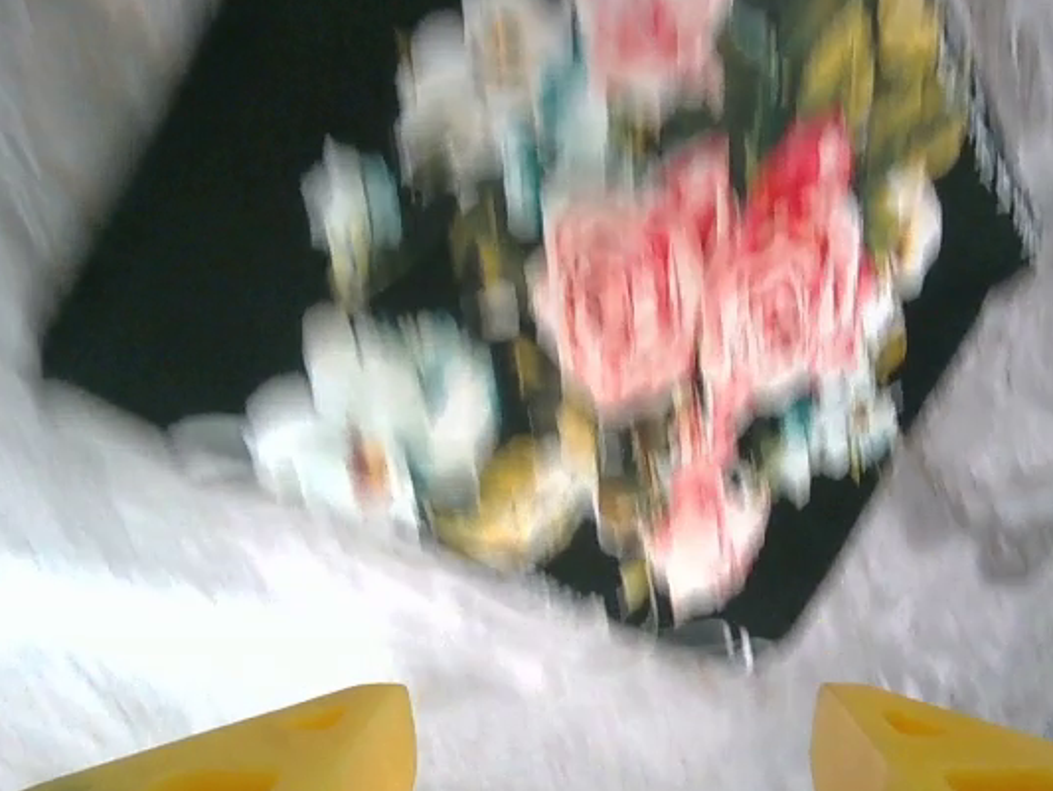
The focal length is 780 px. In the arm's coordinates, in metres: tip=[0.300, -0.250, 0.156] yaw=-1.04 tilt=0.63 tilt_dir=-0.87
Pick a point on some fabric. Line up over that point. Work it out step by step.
Fabric: pixel (137, 619)
Spot straight below the gripper: (331, 454)
Error right in the image ≈ -0.047 m
Error up in the image ≈ -0.046 m
Image right, in the arm's axes = (cos(yaw), sin(yaw)) = (cos(-1.04), sin(-1.04)) = (0.506, -0.862)
Image up, in the arm's axes = (-sin(yaw), cos(yaw)) = (0.862, 0.506)
Move = error right · image right + error up · image up = -0.047 · (0.506, -0.862) + (-0.046) · (0.862, 0.506) = (-0.063, 0.017) m
New position = tip + move = (0.300, -0.250) + (-0.063, 0.017) = (0.237, -0.233) m
Distance to move = √((-0.063)² + 0.017²) = 0.065 m
Lined up before the move (within 0.02 m)? 0.065 ≥ 0.02, so no
